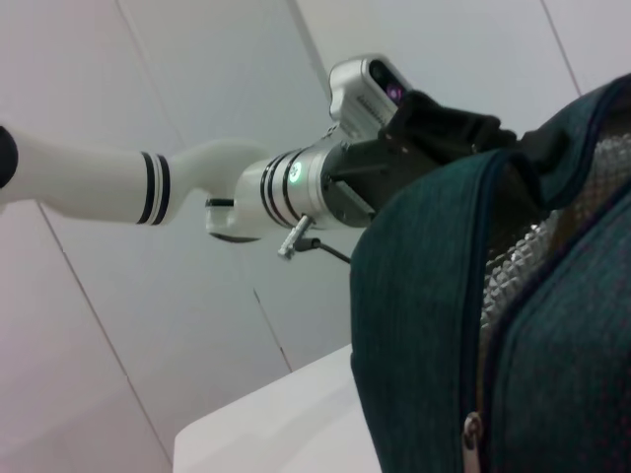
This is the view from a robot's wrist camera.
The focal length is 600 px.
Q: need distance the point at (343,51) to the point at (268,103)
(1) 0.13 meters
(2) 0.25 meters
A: (2) 0.25 meters
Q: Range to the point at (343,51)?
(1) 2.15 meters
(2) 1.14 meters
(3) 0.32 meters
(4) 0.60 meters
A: (2) 1.14 meters
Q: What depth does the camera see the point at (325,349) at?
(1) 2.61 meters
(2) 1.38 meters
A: (2) 1.38 meters
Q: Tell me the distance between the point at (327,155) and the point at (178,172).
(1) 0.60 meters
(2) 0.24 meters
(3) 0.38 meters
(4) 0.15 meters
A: (4) 0.15 meters
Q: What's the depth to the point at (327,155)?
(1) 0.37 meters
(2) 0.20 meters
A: (1) 0.37 meters
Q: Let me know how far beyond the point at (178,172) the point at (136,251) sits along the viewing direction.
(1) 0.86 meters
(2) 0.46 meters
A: (1) 0.86 meters
